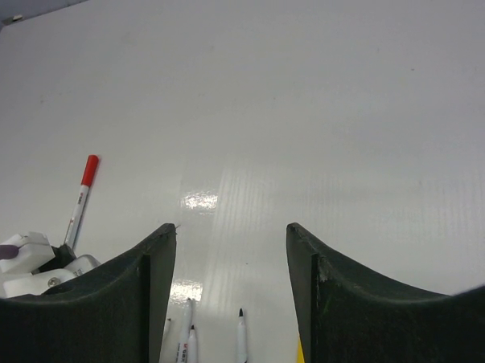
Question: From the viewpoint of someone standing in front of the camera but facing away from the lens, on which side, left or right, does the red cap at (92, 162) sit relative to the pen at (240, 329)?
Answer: left

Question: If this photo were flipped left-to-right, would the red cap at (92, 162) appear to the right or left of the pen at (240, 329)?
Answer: right

